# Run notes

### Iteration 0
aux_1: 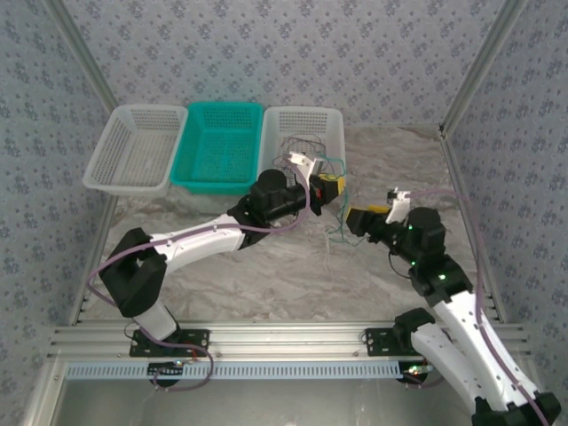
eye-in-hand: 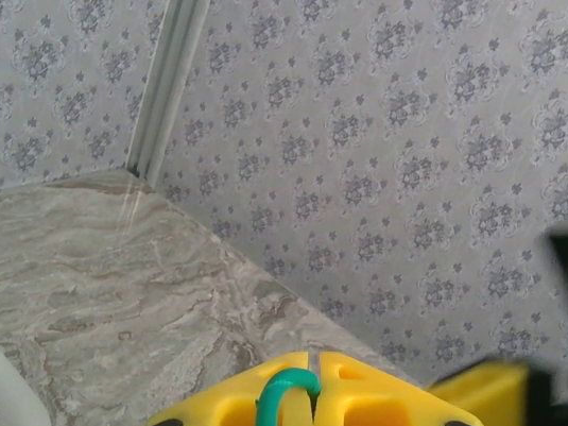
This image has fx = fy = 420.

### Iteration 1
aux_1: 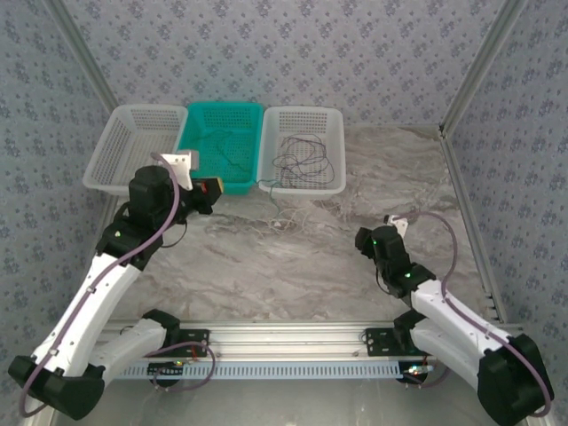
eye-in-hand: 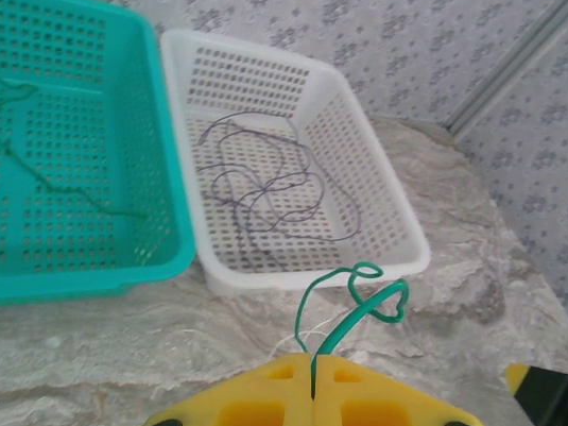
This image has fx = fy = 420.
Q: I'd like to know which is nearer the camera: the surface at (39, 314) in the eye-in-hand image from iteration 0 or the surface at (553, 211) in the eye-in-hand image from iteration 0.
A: the surface at (39, 314) in the eye-in-hand image from iteration 0
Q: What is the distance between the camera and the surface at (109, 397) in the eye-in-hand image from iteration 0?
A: about 372 mm
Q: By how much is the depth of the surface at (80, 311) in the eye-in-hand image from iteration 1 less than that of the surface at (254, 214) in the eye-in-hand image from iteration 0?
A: 311 mm
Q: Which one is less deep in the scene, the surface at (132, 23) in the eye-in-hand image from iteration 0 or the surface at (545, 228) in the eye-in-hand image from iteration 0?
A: the surface at (545, 228) in the eye-in-hand image from iteration 0
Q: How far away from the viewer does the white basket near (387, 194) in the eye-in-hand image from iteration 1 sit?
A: about 508 mm
